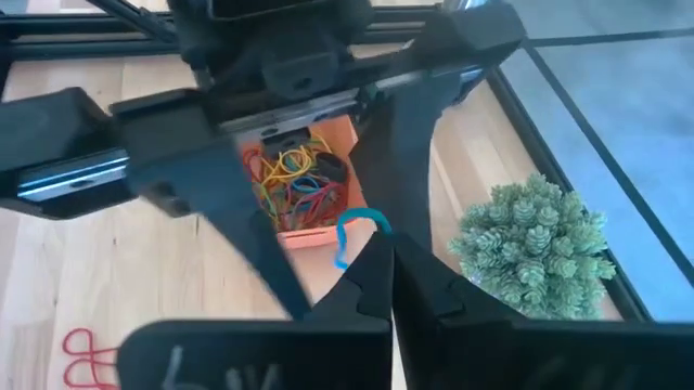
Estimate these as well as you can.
How far is pixel (378, 264) located from pixel (50, 363)? Measure in metres. Format: JSON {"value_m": 0.397}
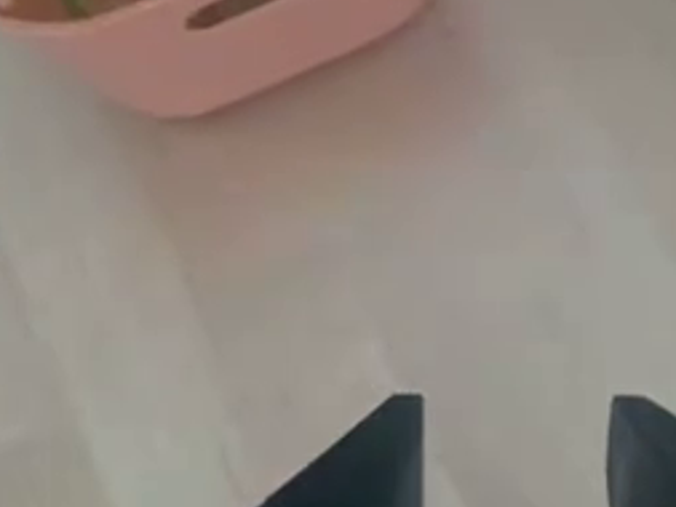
How far is pixel (439, 244) located from pixel (316, 121)? Measure in metres. Format: JSON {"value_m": 0.059}
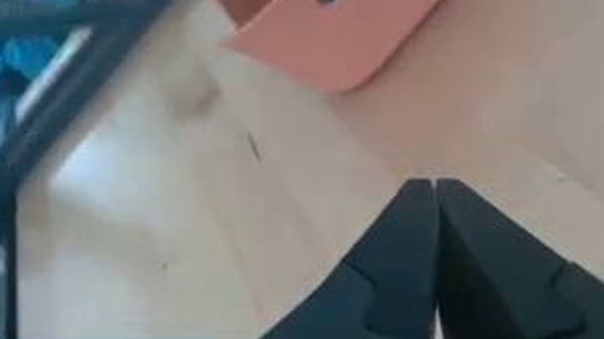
How far is pixel (447, 130) located from pixel (350, 136)? Measure in metres. Format: JSON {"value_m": 0.063}
